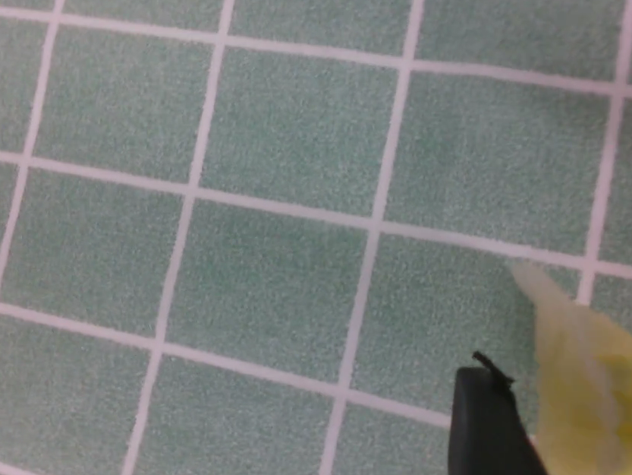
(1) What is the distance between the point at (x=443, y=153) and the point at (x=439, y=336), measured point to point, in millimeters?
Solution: I'd say 43 millimeters.
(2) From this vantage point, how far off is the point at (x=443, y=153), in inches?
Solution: About 6.3 inches.
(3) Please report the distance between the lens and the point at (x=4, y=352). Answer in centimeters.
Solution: I'd say 18.2 centimeters.
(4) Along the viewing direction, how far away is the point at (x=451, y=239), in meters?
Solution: 0.158 meters.
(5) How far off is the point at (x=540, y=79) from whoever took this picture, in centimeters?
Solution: I'd say 15.8 centimeters.
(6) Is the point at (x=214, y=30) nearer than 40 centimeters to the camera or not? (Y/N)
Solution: Y
